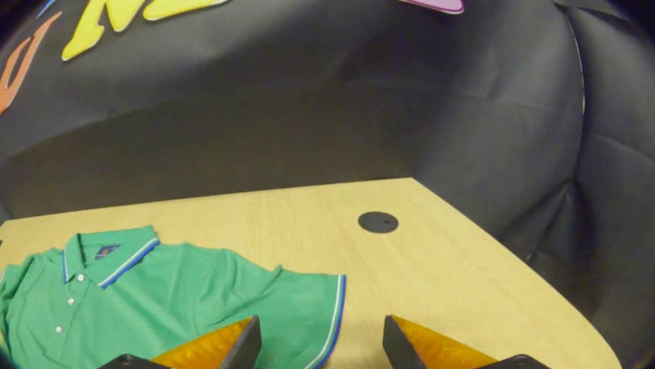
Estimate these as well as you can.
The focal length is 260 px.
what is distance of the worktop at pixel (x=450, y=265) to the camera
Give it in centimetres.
24.0 cm

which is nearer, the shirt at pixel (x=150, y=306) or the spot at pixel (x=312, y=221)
the shirt at pixel (x=150, y=306)

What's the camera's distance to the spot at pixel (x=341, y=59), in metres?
0.320 m

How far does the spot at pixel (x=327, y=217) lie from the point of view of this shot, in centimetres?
34.3 cm

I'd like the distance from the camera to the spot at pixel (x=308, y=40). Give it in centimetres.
29.7 cm

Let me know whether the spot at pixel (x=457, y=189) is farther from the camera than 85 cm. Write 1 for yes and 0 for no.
0

